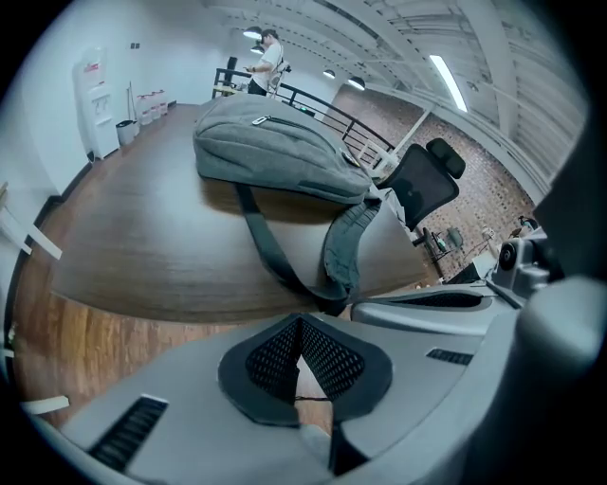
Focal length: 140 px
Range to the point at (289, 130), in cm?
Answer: 21.8 cm
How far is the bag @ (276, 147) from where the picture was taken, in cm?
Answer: 20.5 cm
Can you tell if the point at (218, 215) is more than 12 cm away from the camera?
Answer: Yes
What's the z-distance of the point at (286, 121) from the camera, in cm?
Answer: 22.3 cm
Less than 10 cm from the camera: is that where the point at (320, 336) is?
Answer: Yes
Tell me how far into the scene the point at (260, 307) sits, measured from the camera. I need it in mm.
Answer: 161 mm
